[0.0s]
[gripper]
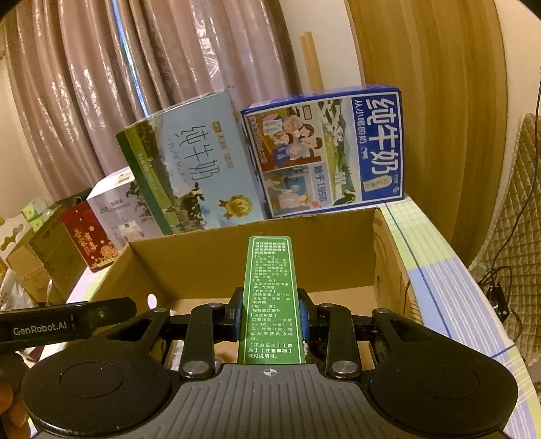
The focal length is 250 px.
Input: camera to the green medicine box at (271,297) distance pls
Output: 4.7 in
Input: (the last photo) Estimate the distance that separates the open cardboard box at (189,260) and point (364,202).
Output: 13.6 in
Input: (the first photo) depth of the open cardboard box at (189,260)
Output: 13.0 in
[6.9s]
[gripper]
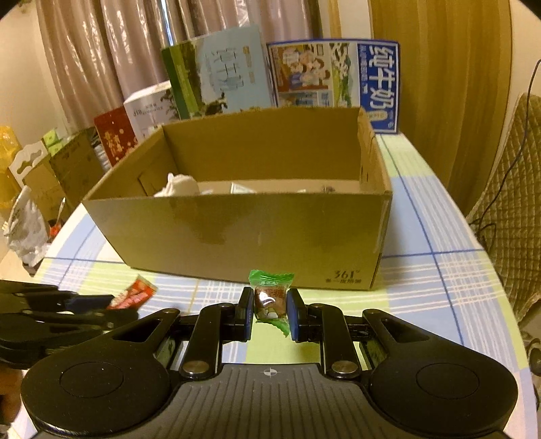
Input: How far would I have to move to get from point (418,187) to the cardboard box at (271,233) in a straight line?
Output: 11.9 in
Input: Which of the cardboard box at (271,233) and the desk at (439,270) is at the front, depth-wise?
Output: the cardboard box
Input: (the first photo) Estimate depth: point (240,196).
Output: 17.4 in
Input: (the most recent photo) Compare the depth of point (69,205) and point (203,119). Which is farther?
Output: point (69,205)
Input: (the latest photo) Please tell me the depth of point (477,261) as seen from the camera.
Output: 9.8 in
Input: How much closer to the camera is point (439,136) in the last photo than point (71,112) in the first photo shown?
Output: 17.1 in
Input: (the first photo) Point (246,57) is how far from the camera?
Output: 41.6 in
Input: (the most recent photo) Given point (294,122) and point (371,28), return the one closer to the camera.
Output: point (294,122)
